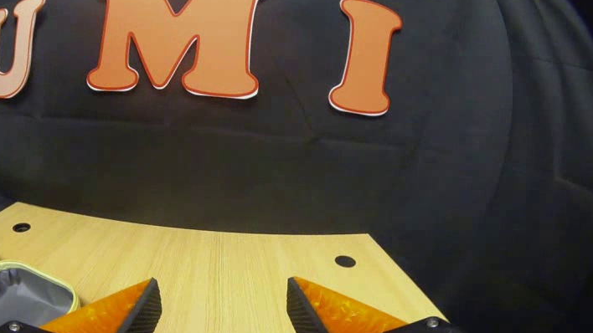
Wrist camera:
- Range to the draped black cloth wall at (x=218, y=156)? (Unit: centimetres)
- 54.4cm.
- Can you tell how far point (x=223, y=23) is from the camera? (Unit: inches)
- 16.6in.
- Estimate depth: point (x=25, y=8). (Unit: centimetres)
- 26.4cm.
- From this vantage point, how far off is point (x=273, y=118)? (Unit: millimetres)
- 533mm.
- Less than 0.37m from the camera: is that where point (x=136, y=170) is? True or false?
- False.
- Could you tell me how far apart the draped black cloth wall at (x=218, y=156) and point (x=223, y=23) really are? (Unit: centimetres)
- 30.8cm.
